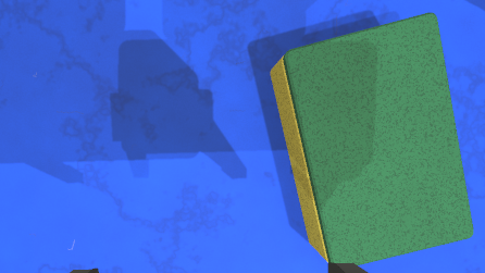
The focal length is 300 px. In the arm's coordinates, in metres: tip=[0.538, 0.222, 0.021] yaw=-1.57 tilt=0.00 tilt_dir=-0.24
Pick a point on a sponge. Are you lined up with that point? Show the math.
Sponge: pixel (374, 141)
Where the gripper would land: (211, 216)
Error right in the image ≈ 0.079 m
Error up in the image ≈ 0.045 m
Image right, in the arm's axes = (cos(yaw), sin(yaw)) = (cos(-1.57), sin(-1.57)) = (0.001, -1.000)
Image up, in the arm's axes = (-sin(yaw), cos(yaw)) = (1.000, 0.001)
Move = error right × image right + error up × image up = 0.079 × (0.001, -1.000) + 0.045 × (1.000, 0.001) = (0.045, -0.079) m
Goal = tip + move = (0.538, 0.222) + (0.045, -0.079) = (0.583, 0.143) m
Length of the move = √(0.045² + (-0.079)²) = 0.091 m
Lined up (within 0.02 m)? 0.091 ≥ 0.02, so no
